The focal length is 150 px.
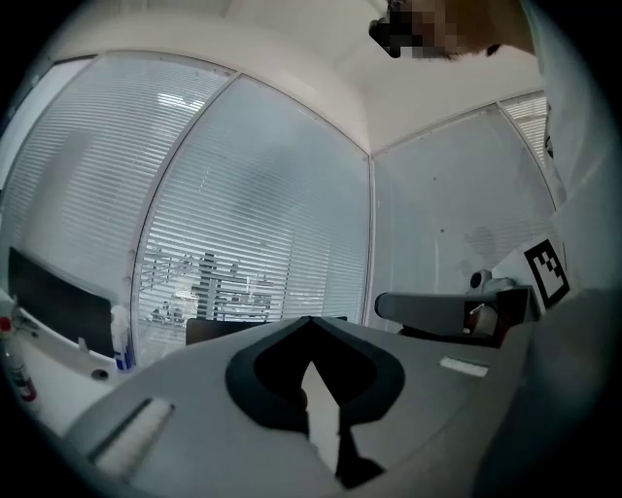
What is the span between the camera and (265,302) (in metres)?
0.57

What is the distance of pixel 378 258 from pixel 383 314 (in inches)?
38.88

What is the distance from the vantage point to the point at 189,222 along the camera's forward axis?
42.9cm

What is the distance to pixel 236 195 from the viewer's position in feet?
1.76

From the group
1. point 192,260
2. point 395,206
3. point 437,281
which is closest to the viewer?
point 192,260

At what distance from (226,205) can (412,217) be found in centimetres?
103.9

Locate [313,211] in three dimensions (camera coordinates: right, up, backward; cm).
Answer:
(0.9, 18.8, -75.7)

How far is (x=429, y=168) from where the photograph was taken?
30.07 inches

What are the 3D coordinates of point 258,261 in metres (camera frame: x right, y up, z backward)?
(-0.218, -0.056, -0.573)

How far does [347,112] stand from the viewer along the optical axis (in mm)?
1073

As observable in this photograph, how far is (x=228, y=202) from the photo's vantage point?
0.52m

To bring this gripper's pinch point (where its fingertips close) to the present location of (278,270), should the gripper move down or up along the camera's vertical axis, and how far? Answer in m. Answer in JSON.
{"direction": "down", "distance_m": 0.049}

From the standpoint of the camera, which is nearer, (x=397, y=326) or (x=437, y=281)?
(x=437, y=281)

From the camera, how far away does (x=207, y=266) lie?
1.514 ft

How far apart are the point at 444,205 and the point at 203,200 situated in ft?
3.96

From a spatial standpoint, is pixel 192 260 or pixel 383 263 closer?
pixel 192 260

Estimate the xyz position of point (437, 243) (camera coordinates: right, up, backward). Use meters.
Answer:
(0.720, 0.021, -0.687)

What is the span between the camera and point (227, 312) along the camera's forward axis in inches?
19.09

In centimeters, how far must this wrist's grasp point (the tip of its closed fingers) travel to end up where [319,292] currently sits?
65.7

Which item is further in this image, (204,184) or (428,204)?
(428,204)

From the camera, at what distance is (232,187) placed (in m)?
0.53

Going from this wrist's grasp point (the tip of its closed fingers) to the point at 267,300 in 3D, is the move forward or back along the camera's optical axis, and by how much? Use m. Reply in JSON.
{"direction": "forward", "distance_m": 0.471}

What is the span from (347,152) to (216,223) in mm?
1030

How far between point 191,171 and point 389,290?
121.2cm

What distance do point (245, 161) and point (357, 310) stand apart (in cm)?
106.2

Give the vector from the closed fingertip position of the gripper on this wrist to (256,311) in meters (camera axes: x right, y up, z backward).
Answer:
(-0.234, -0.209, -0.438)

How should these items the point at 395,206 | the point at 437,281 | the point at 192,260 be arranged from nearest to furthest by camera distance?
1. the point at 192,260
2. the point at 437,281
3. the point at 395,206
